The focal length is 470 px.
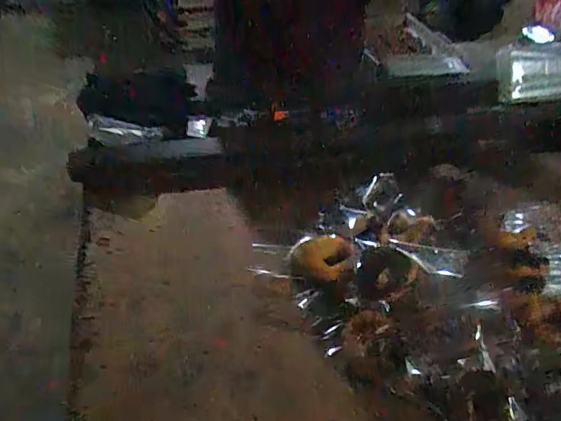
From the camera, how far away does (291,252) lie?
2.465 feet

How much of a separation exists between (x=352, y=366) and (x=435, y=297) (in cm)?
15.0

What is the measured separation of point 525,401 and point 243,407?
375 mm

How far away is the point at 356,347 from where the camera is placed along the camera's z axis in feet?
2.082

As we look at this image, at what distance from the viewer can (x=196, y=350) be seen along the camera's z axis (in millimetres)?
671

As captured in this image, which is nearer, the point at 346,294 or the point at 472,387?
the point at 472,387

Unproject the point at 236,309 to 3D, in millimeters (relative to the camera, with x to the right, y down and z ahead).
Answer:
(-66, 151, 698)

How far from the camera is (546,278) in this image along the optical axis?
0.652m

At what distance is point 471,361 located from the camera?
59.2cm

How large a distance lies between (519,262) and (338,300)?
0.877ft

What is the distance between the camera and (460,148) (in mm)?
628

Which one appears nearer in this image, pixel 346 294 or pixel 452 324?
pixel 452 324

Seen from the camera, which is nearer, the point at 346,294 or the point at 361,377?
the point at 361,377

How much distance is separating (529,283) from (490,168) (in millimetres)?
176

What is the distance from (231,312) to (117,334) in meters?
0.161

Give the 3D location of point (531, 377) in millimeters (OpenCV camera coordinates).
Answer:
(339, 226, 583)

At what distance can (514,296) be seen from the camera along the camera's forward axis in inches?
24.79

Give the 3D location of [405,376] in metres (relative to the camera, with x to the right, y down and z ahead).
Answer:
(0.169, 0.226, 0.600)

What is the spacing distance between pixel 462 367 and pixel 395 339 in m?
0.096

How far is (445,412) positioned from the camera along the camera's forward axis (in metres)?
0.574

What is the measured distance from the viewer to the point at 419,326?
0.616m
